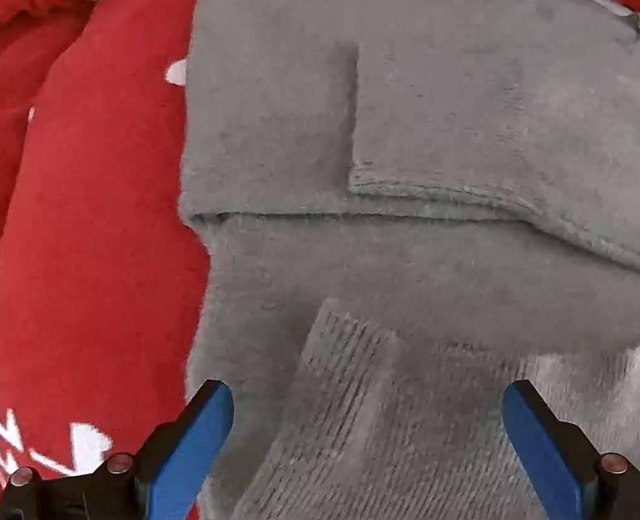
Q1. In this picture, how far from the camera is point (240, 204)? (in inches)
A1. 5.8 in.

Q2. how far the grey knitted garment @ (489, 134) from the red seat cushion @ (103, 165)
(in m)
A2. 0.190 m.

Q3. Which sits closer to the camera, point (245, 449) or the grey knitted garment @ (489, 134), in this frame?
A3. Point (245, 449).

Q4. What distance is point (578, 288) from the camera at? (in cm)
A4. 13.7 cm.

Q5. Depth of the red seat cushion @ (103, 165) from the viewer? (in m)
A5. 0.176 m.

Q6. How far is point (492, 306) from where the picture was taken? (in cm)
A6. 13.6 cm.

